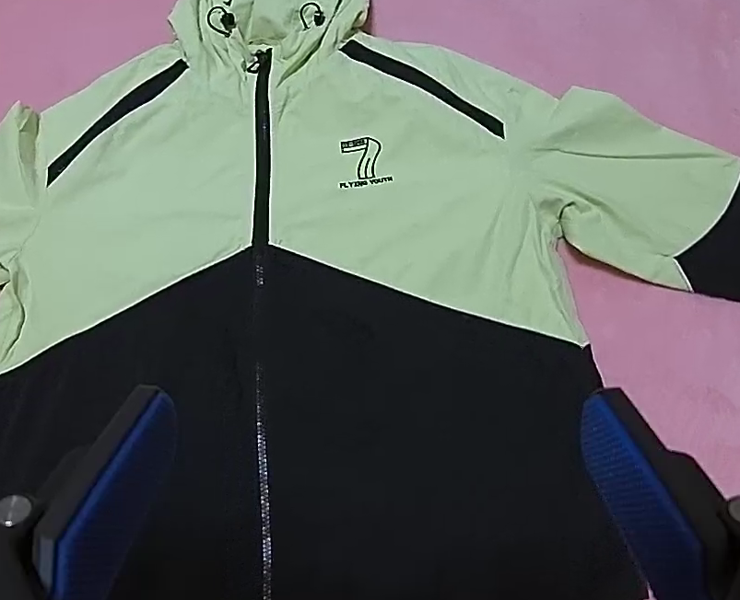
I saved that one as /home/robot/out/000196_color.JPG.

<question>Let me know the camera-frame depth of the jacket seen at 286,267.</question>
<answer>19.0 inches</answer>
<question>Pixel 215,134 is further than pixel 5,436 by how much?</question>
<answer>5.5 inches</answer>
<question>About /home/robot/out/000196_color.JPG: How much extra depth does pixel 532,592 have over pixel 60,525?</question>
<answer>11.2 inches</answer>
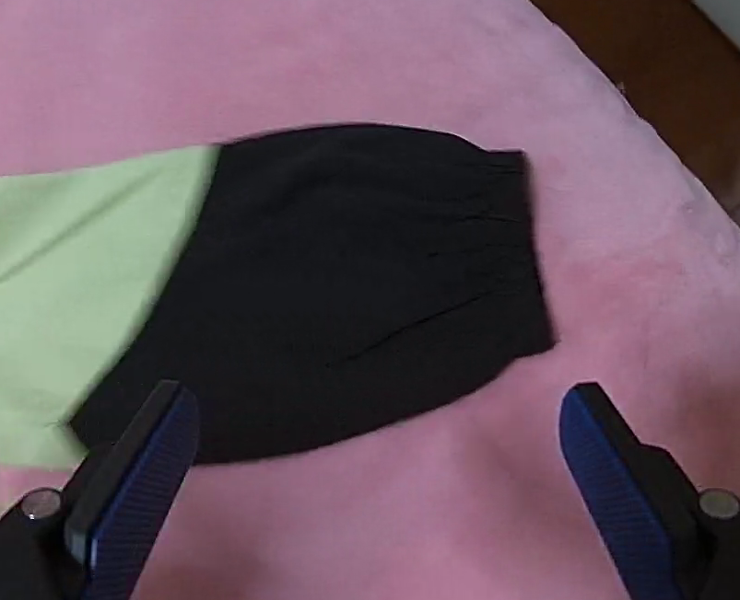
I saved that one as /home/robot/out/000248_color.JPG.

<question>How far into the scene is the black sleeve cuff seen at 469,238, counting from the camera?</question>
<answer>10.7 inches</answer>
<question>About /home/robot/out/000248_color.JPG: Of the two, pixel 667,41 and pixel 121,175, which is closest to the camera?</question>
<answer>pixel 121,175</answer>
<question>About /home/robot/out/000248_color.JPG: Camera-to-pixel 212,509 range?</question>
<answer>10.5 inches</answer>
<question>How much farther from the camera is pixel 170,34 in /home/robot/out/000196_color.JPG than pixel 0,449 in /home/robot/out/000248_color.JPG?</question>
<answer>13.2 inches</answer>
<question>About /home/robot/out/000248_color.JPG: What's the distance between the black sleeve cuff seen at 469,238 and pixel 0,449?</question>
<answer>12.2 inches</answer>
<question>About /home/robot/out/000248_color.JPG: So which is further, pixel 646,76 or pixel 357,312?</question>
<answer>pixel 646,76</answer>
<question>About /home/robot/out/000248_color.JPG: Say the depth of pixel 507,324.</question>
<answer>10.2 inches</answer>
